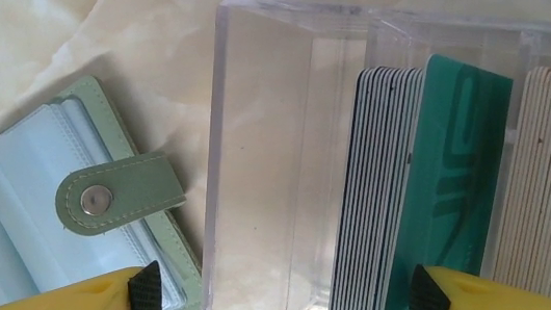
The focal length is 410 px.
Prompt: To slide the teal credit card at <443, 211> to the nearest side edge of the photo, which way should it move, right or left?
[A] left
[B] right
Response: B

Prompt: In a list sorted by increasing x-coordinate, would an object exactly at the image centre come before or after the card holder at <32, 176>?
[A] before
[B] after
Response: B

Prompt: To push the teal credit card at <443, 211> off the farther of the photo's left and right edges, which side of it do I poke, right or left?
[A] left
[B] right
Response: B

